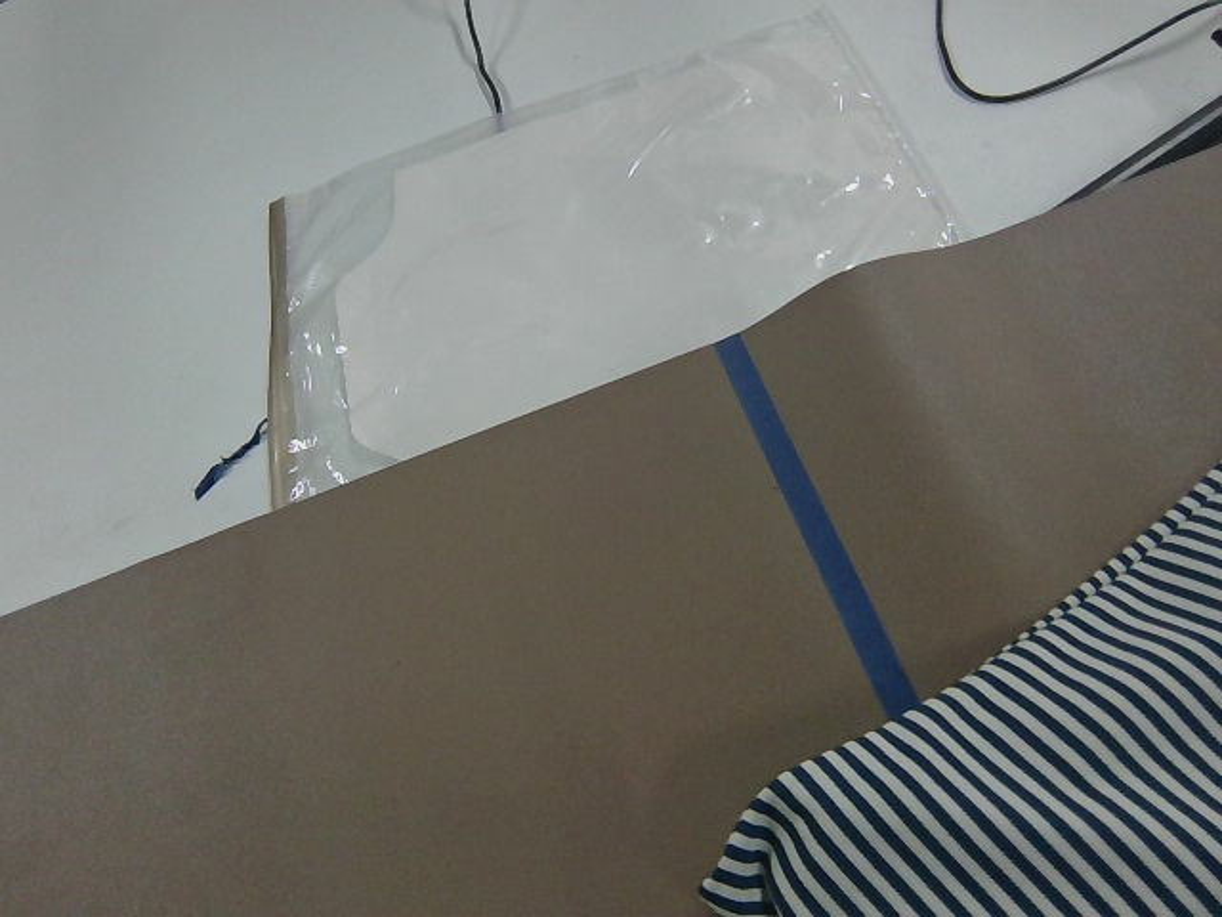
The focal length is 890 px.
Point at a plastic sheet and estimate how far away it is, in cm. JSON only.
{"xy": [499, 268], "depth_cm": 50.6}
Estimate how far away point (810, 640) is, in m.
0.268
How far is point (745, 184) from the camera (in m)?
0.497
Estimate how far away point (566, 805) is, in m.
0.262
